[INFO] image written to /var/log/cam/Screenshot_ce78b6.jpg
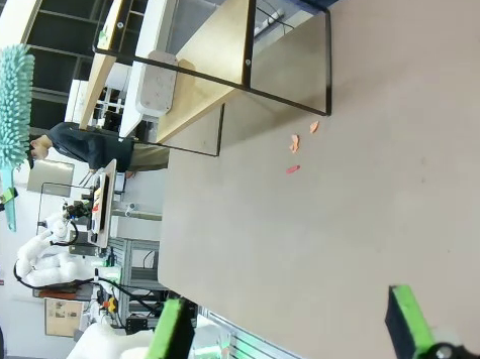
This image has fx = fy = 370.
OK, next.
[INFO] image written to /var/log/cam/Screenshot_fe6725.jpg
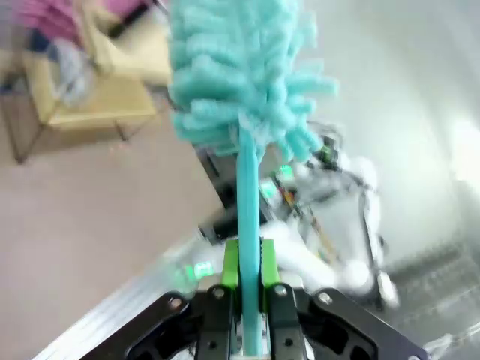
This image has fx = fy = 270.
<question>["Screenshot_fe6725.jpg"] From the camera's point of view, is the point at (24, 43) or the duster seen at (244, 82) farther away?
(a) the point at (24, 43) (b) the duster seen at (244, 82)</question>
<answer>a</answer>
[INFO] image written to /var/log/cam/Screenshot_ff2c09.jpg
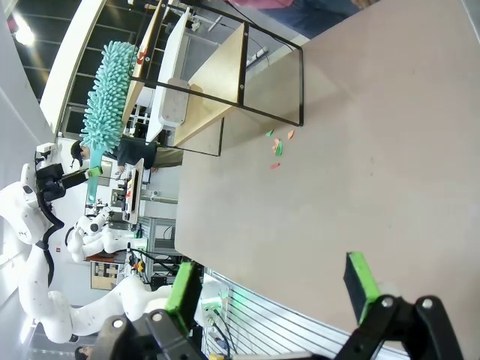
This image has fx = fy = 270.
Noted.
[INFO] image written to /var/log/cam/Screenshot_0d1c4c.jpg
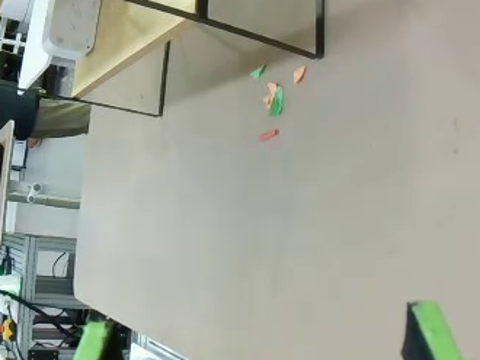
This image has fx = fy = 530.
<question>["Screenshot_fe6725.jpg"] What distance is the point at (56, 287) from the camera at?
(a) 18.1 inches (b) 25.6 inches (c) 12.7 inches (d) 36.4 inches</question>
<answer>a</answer>
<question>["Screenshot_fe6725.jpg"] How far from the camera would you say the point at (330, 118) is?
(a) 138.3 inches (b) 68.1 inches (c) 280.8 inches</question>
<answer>a</answer>
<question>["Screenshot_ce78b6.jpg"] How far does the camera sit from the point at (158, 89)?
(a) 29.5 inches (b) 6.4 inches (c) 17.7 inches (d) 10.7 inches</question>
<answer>a</answer>
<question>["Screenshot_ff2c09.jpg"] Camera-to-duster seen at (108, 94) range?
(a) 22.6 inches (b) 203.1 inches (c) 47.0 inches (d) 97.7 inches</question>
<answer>a</answer>
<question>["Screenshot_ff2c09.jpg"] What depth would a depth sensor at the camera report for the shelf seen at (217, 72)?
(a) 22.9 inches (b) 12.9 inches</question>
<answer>a</answer>
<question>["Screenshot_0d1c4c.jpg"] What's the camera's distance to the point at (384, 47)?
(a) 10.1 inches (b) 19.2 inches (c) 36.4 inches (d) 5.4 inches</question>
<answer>b</answer>
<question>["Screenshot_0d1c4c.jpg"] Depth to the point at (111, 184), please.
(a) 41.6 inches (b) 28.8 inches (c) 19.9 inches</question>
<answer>a</answer>
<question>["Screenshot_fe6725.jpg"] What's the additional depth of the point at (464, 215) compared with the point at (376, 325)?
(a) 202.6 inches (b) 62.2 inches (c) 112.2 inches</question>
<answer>c</answer>
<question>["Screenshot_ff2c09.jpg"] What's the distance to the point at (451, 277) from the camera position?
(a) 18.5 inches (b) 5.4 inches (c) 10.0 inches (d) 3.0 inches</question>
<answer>c</answer>
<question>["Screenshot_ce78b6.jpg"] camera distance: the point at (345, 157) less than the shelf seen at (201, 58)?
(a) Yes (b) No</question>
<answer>a</answer>
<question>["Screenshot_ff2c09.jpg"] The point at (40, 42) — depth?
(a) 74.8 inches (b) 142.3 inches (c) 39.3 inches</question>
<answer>b</answer>
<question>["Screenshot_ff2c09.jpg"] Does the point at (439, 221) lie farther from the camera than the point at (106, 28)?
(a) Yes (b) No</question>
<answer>b</answer>
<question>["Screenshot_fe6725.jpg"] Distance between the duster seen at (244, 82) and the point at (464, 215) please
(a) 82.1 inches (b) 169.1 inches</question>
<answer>b</answer>
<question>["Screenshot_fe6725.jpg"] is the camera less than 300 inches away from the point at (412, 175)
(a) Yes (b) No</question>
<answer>a</answer>
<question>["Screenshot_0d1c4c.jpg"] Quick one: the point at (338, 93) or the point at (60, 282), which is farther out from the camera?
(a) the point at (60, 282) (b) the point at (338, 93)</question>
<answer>a</answer>
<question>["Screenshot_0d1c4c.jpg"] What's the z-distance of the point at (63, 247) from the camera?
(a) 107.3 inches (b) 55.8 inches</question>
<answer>a</answer>
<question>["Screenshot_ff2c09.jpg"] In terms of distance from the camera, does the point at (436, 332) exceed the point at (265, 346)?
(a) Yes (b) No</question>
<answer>b</answer>
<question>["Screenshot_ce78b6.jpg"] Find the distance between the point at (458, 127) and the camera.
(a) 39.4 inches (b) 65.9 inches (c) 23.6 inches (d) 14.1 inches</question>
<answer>d</answer>
